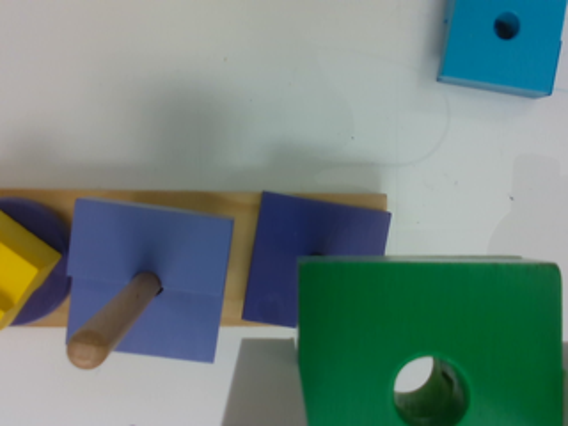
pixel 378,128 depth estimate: 355 mm
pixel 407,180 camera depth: 358 mm
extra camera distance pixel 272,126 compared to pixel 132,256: 88 mm
